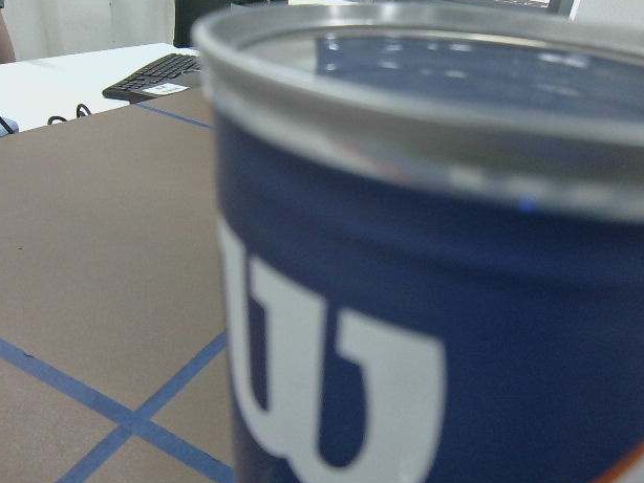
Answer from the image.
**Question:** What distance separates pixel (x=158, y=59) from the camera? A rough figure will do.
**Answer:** approximately 1.35 meters

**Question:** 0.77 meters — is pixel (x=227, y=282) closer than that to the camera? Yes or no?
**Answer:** yes

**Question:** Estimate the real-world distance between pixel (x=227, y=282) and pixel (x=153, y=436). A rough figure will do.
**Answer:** approximately 0.12 meters

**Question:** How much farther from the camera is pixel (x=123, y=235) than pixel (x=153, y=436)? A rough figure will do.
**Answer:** approximately 0.16 meters

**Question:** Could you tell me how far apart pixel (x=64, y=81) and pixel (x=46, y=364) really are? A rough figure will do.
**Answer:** approximately 1.03 meters

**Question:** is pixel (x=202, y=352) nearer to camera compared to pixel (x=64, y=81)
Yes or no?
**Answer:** yes

